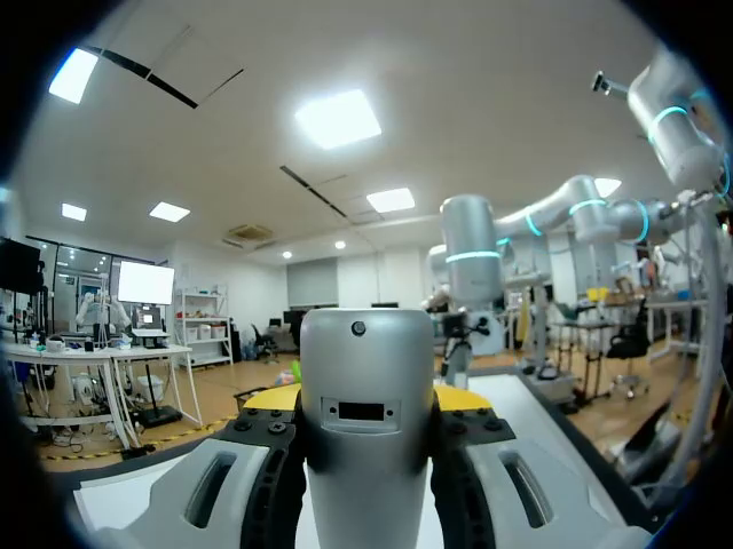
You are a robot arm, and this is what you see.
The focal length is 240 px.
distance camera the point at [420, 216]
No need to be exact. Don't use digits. Thirteen feet
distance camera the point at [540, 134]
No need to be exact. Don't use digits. Six feet
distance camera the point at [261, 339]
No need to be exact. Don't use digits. Seventeen feet
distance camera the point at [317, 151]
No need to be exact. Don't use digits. Seven feet
